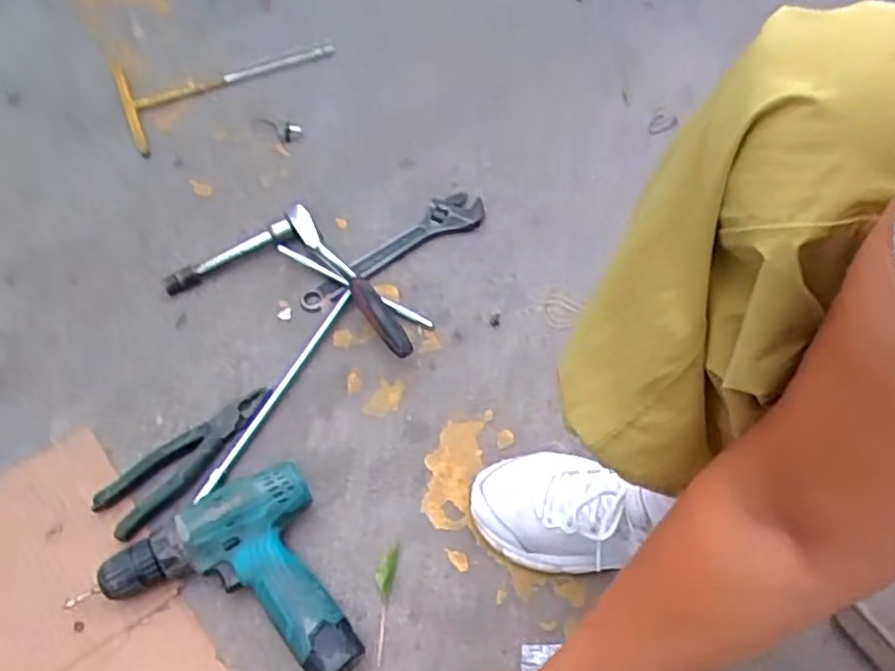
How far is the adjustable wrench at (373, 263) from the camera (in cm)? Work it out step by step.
Opposite edges: (300, 298), (482, 201)
True size across the view ≈ 23.7 cm
Size in pixels = √((482 - 300)² + (298 - 201)²) = 206 px
Focal length ≈ 750 px
Distance = focal length · true size / size in pixels = 750 · 23.7 / 206 = 86.3 cm
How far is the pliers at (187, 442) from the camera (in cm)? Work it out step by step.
Opposite edges: (126, 516), (264, 395)
True size across the view ≈ 17.6 cm
Size in pixels = √((264 - 126)² + (516 - 395)²) = 184 px
Distance = focal length · true size / size in pixels = 750 · 17.6 / 184 = 71.7 cm
